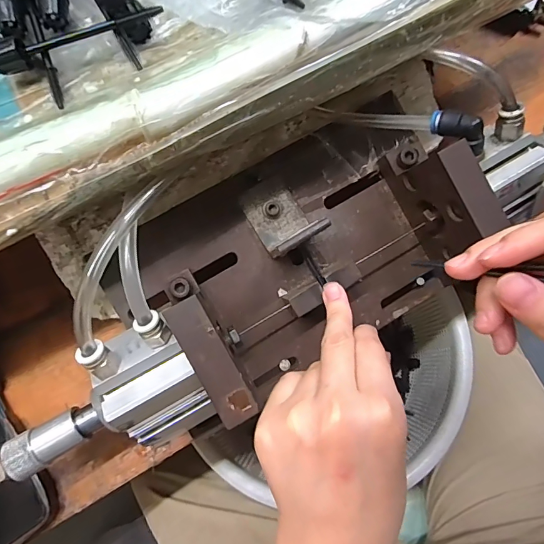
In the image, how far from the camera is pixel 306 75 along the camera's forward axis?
0.206 metres

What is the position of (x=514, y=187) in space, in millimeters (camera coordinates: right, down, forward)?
(148, -51, 241)

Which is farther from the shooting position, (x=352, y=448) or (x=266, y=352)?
(x=266, y=352)

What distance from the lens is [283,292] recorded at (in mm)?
281

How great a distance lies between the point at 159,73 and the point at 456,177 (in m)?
0.168

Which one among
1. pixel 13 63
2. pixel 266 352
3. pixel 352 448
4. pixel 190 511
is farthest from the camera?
pixel 190 511

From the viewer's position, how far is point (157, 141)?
7.78 inches

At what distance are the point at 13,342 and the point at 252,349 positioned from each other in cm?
19.7

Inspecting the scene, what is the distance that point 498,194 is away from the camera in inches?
9.35

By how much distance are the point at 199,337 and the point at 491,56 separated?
1.239 ft

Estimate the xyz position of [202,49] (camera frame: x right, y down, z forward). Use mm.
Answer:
(-35, -114, 206)

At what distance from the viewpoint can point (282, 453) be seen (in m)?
0.181

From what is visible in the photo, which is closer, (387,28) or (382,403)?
(382,403)

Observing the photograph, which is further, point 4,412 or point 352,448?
point 4,412

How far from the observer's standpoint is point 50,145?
7.22 inches

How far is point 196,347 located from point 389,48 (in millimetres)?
190

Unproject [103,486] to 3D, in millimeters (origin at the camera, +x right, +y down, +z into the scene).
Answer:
(-118, 151, 286)

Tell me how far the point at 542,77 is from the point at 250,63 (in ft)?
1.061

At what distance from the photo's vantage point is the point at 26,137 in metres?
0.185

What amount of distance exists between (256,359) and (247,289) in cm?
5.0

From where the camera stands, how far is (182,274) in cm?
25.5

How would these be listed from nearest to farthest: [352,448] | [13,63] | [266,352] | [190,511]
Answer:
1. [352,448]
2. [13,63]
3. [266,352]
4. [190,511]

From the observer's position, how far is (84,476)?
28.6 centimetres
